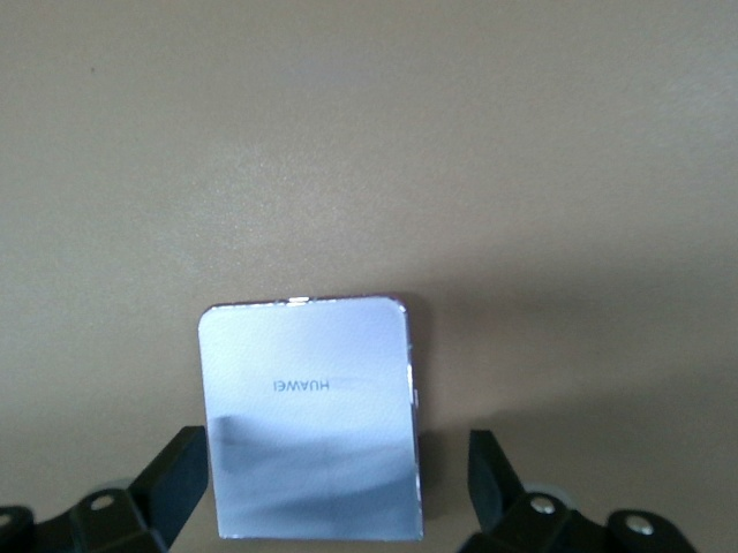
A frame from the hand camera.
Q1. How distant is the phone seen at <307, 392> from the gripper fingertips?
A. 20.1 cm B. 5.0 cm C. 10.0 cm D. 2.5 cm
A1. D

